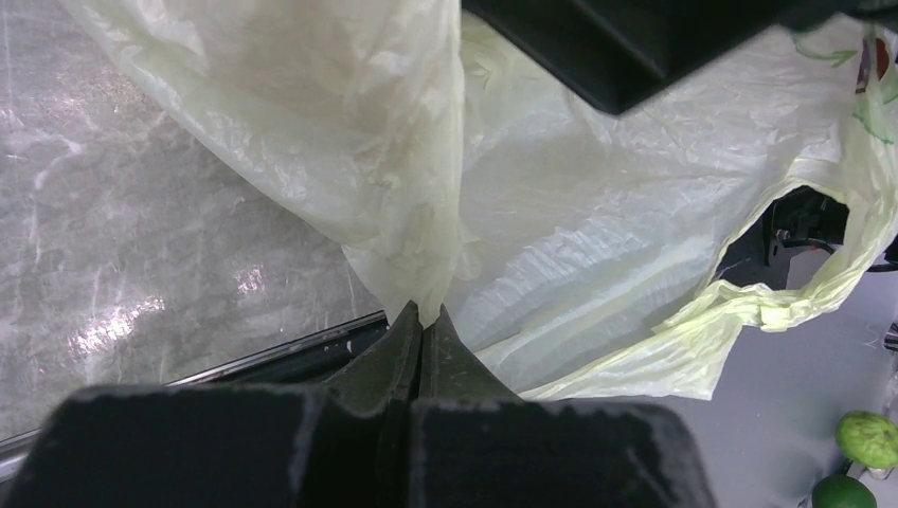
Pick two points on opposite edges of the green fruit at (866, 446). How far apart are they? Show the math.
True size ≈ 7.4 cm
Edges: (866, 412), (866, 466)
Size in pixels = 466 − 412 = 54 px
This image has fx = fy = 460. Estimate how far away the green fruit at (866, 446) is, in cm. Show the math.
Distance = focal length × true size ÷ size in pixels = 460 × 7.4 ÷ 54 = 63.0 cm
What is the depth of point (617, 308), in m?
0.282
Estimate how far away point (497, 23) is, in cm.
13.2
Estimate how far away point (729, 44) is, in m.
0.108
